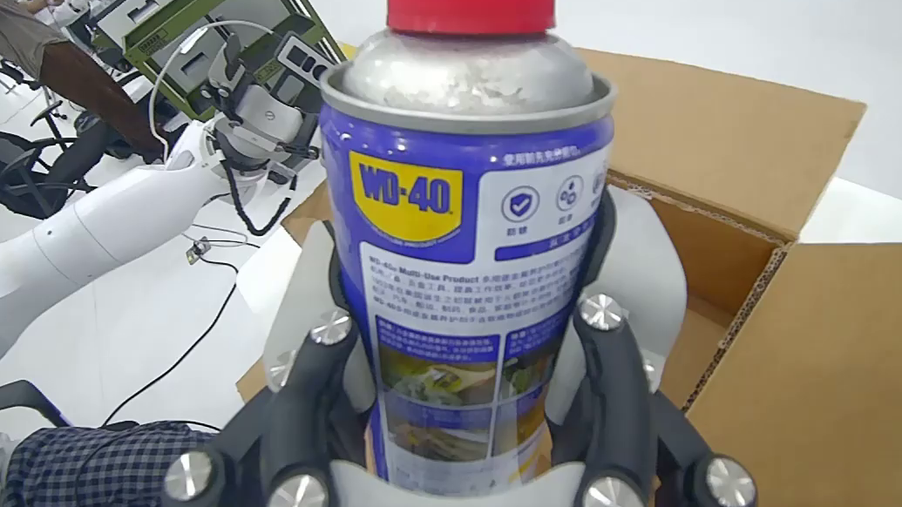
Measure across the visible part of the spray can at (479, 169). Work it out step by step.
True size: about 5.5 cm
Edge pixels: (324, 159), (604, 178)
Size in the image = sqrt((604 - 324)^2 + (178 - 159)^2) = 281 px
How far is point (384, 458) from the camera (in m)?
0.112
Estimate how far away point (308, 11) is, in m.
1.668
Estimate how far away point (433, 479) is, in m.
0.107
